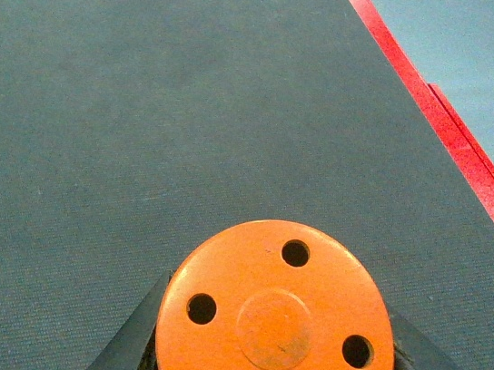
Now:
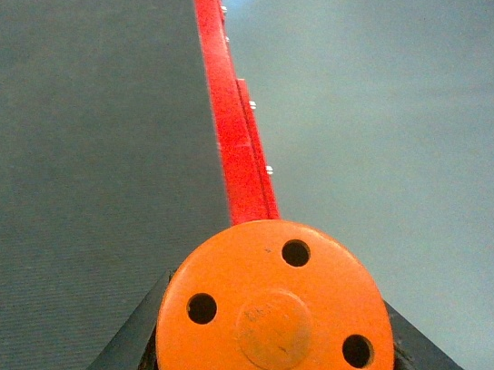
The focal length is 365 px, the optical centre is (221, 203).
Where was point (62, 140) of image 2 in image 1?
[290, 139]
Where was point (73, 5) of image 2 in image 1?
[239, 8]
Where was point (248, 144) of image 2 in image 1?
[468, 147]
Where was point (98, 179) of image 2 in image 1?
[342, 178]
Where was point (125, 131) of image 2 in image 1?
[346, 132]
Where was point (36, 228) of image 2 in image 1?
hidden
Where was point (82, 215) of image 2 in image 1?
[343, 213]
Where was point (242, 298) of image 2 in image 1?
moved
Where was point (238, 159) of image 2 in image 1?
[466, 160]
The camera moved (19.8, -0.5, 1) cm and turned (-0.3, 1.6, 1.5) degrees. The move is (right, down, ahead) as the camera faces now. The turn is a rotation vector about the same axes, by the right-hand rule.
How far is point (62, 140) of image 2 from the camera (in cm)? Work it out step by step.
In image 1: (290, 139)
Lens distortion: small
With the camera's turn undone = (290, 139) rotated by (0.3, -1.6, -1.5) degrees = (278, 136)
Shift in x = 278 - 62 = 216 px
Pixels from centre = 278 - 221 = 57 px
Depth = (focal length * move right - pixels from centre * move ahead) / shift = (365 * 19.8 - 57 * 1) / 216 = (7227 - 57) / 216 = 7170 / 216 = 33.2 cm
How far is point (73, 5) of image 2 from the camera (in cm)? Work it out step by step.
In image 1: (239, 8)
Lens distortion: small
With the camera's turn undone = (239, 8) rotated by (0.3, -1.6, -1.5) degrees = (224, 5)
Shift in x = 224 - 73 = 151 px
Pixels from centre = 224 - 221 = 3 px
Depth = (focal length * move right - pixels from centre * move ahead) / shift = (365 * 19.8 - 3 * 1) / 151 = (7227 - 3) / 151 = 7224 / 151 = 47.8 cm
